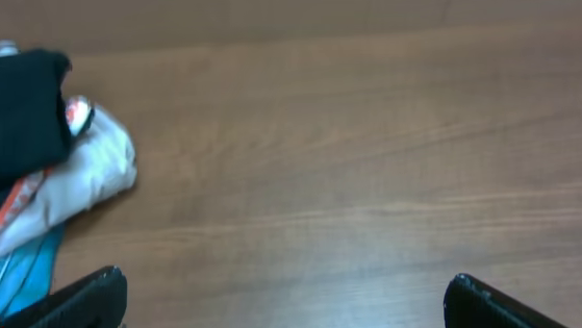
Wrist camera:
Work out how far the surface at (x=324, y=246) is from the camera's viewpoint. Report lengths in cm.
=> 34.4cm
Work out how far the surface at (x=389, y=186) is from the camera's viewpoint. Report lengths in cm.
=> 39.2cm
Work out how far the surface at (x=186, y=39) is from the camera's viewpoint. Report lengths in cm.
=> 59.5cm
Work out how far the surface at (x=38, y=195) is from the camera's viewpoint. Report lengths in cm.
=> 30.6cm
